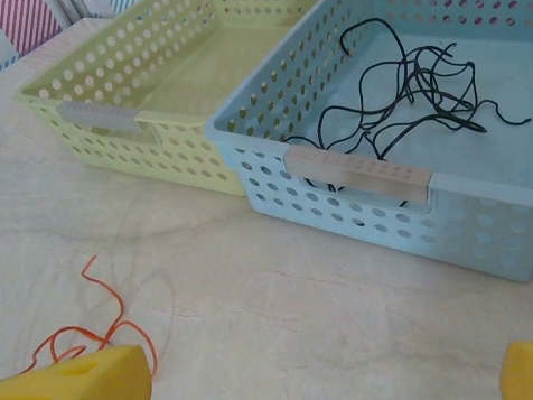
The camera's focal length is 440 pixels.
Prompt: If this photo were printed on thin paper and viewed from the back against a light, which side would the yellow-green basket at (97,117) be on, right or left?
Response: Right

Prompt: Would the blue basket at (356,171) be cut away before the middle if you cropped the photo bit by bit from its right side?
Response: Yes

